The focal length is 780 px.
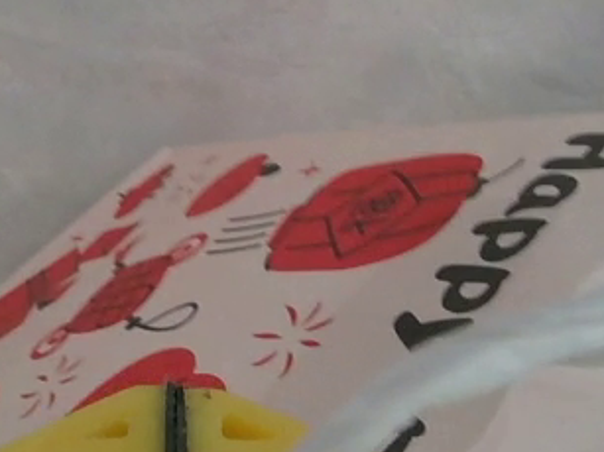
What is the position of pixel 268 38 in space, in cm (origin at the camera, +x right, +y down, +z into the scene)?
(-2.0, -11.3, 46.1)

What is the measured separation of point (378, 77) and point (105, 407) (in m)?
0.42

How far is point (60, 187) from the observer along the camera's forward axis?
39.2 cm

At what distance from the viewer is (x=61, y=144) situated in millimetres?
398

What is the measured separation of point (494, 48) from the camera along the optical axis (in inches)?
20.46

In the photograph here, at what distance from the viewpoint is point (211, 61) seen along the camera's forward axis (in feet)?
1.45

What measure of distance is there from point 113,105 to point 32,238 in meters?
0.09

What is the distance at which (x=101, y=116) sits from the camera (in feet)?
1.35

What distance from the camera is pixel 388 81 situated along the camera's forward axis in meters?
0.48

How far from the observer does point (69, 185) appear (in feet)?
1.29

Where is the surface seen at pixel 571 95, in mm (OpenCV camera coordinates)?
(174, -87, 531)

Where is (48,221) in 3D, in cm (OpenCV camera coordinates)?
(-13.0, -0.2, 38.6)

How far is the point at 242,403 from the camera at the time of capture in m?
0.09

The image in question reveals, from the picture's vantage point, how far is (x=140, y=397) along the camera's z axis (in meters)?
0.09
